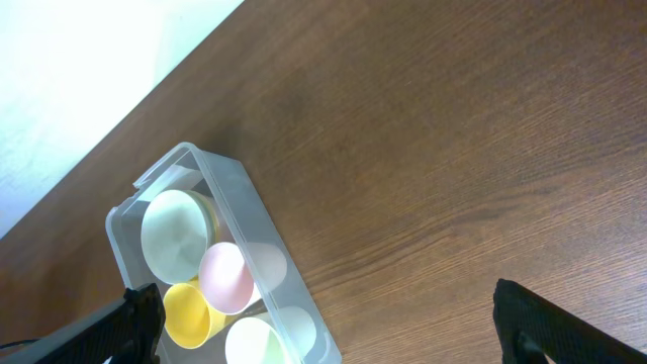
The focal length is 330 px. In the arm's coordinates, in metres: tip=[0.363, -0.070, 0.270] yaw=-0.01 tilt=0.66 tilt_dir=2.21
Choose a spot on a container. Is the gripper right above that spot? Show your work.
Container: at (253, 229)
Where the gripper would land: (434, 233)
Gap right in the picture ≈ -0.195 m
Gap up in the picture ≈ 0.002 m
Picture right, in the arm's axes = (cos(yaw), sin(yaw)) = (cos(-0.01), sin(-0.01)) = (1.000, -0.010)
Picture up, in the arm's axes = (-sin(yaw), cos(yaw)) = (0.010, 1.000)
Move = gap right × picture right + gap up × picture up = -0.195 × (1.000, -0.010) + 0.002 × (0.010, 1.000) = (-0.195, 0.004) m
Target = tip + move = (0.363, -0.070) + (-0.195, 0.004) = (0.168, -0.066) m
Distance to move = √((-0.195)² + 0.004²) = 0.195 m
Lined up (within 0.02 m)? 0.195 ≥ 0.02, so no
